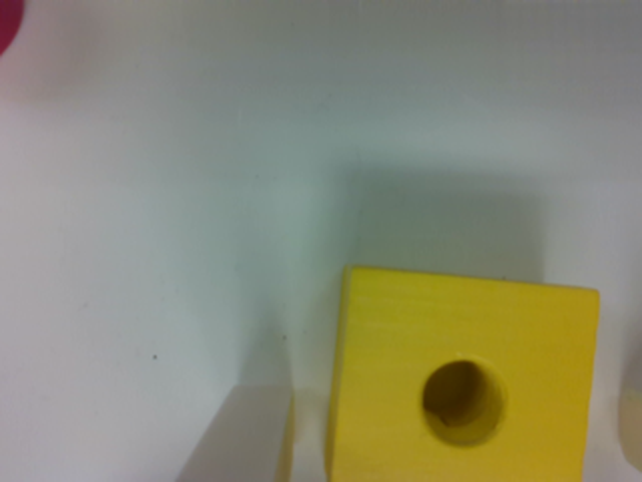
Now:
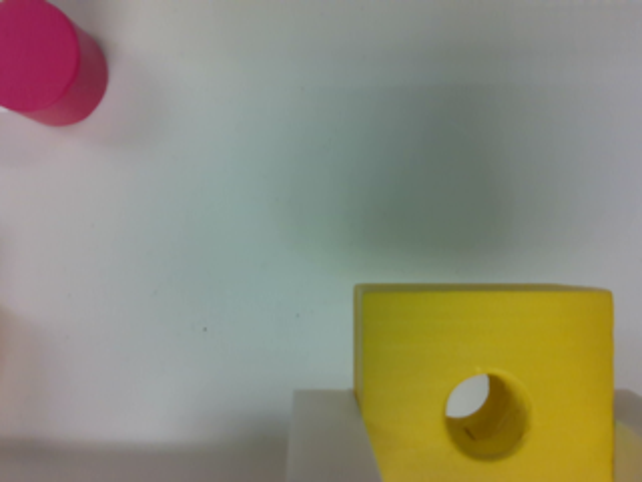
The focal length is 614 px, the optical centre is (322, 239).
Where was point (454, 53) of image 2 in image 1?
out of view
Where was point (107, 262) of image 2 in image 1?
[17, 275]
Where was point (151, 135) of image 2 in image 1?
[81, 98]
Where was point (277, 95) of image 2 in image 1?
[258, 45]
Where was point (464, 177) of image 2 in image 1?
[515, 161]
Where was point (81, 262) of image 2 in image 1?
out of view
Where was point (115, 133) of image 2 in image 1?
[31, 95]
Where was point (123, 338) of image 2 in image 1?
[39, 382]
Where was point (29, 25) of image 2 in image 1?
out of view
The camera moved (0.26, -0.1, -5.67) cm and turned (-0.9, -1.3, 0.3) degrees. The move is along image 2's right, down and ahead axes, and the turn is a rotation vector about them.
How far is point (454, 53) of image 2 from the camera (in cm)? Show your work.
Same point in image 1: out of view, so can't triangulate
Estimated depth ≈ 20.4 cm
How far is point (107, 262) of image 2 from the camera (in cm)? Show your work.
Same point in image 1: (17, 275)
Lens distortion: small
Corrected for the turn = (17, 275) rotated by (0.9, 1.3, -0.3) degrees = (35, 267)
Disparity in x = 35 − 107 = -72 px
Pixels from centre = 35 − 322 = -287 px
Depth = (focal length × move right − pixels from centre × move ahead) / disparity = (614 × 0.26 − (-287) × (-5.67)) / (-72) = (159.64 − 1627.29) / (-72) = -1467.65 / (-72) = 20.4 cm
